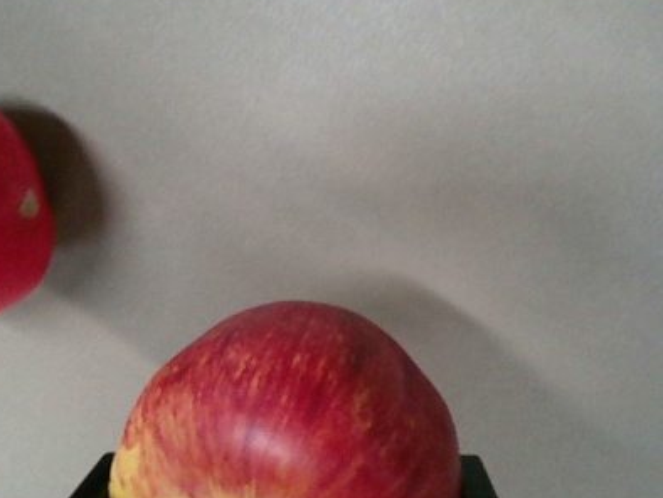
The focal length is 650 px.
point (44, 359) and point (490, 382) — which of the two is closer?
point (490, 382)

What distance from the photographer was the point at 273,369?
0.121 meters

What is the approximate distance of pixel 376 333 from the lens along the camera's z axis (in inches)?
5.38

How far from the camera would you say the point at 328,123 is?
0.191 metres

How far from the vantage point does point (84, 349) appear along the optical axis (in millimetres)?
232

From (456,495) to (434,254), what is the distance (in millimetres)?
82

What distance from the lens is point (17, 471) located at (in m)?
0.254

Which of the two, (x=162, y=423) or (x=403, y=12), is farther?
(x=403, y=12)

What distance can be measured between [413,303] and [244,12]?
99 mm

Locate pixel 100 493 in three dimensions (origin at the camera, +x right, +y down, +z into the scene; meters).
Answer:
(-0.048, 0.051, 0.134)

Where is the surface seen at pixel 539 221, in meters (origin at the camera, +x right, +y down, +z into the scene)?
(0.059, -0.008, 0.186)

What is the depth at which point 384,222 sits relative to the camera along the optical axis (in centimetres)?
19.5

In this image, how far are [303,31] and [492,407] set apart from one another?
0.419 feet

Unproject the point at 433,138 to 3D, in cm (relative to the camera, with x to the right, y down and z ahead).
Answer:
(2.9, -3.1, 18.6)

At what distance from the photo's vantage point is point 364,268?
0.201 meters

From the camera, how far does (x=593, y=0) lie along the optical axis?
16.9 cm

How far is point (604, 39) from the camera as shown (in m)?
0.170

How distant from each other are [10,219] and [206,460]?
0.316ft

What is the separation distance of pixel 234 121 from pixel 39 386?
0.127m

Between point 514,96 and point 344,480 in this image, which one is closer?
point 344,480

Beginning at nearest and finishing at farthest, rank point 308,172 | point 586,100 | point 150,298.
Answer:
point 586,100 → point 308,172 → point 150,298

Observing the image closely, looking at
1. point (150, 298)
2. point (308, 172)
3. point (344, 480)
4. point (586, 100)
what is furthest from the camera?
point (150, 298)

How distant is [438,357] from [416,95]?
80 millimetres
